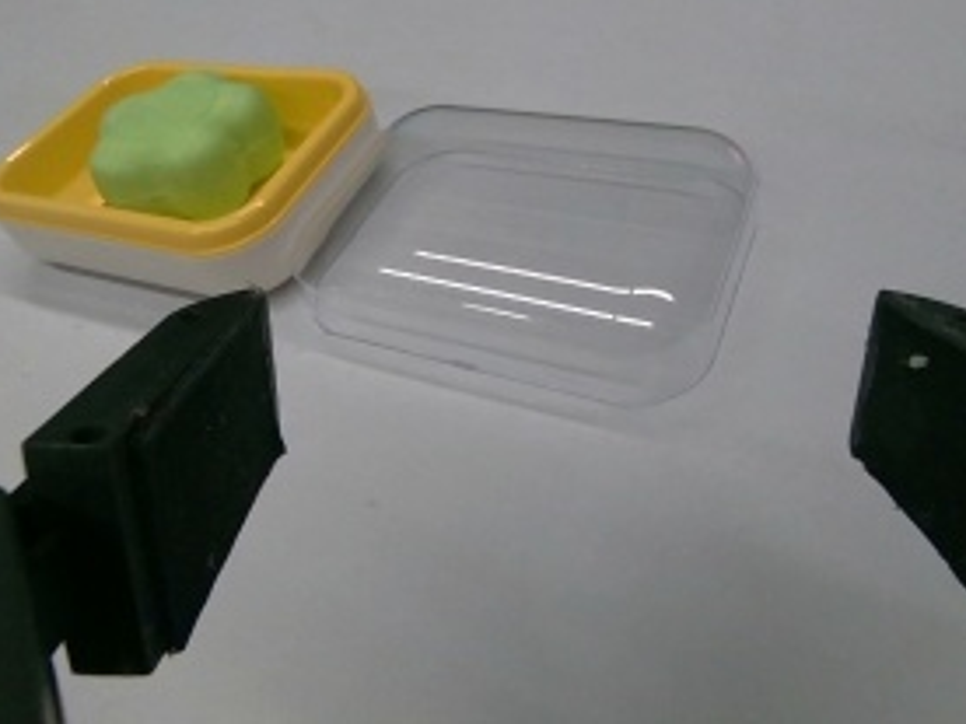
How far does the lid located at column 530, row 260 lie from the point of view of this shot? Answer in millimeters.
About 245 mm.
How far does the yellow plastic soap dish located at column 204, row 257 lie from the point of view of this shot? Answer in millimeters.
About 232 mm.
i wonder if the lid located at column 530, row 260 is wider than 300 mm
no
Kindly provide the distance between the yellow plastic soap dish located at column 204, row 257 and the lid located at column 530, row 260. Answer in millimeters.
Around 101 mm, point to point.
